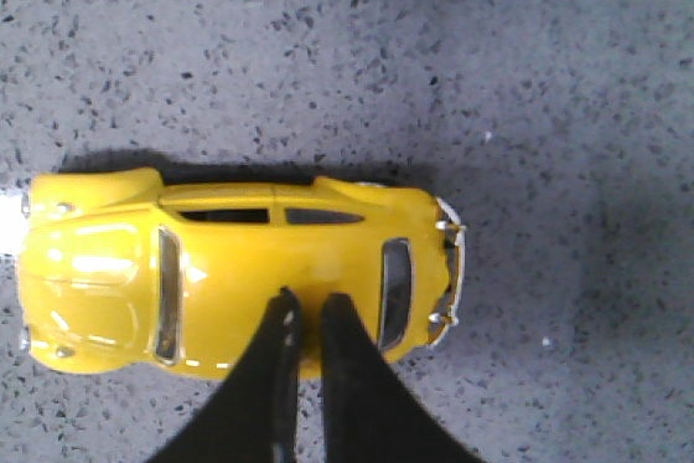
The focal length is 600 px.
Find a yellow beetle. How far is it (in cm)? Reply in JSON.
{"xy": [139, 268], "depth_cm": 12.6}
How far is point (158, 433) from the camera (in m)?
0.168
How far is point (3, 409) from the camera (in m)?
0.162
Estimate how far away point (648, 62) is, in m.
0.170
